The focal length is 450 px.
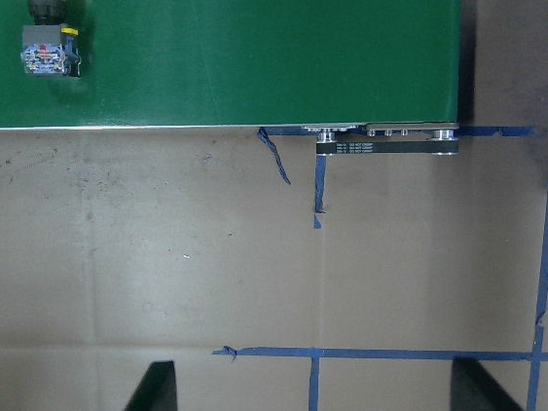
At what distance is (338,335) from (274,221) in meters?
0.143

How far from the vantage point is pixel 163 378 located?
0.132 meters

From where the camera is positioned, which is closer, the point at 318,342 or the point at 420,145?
the point at 420,145

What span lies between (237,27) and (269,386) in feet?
1.218

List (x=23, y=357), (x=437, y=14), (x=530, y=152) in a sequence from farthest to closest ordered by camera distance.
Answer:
1. (x=23, y=357)
2. (x=530, y=152)
3. (x=437, y=14)

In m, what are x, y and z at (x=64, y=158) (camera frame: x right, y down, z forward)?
(-0.220, -0.050, 0.477)

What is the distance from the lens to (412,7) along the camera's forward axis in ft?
1.240

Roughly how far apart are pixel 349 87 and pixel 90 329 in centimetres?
37.7

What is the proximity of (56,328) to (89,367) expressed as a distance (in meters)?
0.056

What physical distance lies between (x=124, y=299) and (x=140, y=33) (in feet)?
0.905

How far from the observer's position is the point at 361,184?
46.9cm

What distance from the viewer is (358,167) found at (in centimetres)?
46.6

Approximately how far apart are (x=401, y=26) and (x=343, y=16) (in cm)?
5.0

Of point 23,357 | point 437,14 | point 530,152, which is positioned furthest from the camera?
point 23,357

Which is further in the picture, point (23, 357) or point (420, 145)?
point (23, 357)

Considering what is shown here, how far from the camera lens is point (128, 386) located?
50.9 centimetres

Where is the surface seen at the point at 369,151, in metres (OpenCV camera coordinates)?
(0.086, -0.049, 0.406)

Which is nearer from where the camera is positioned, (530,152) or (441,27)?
(441,27)

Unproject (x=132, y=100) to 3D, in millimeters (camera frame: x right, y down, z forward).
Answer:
(-123, -91, 396)

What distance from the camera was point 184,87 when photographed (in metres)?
0.393

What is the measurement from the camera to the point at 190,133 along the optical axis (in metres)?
0.469

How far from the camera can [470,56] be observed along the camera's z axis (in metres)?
0.447

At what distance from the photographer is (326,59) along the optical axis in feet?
1.265
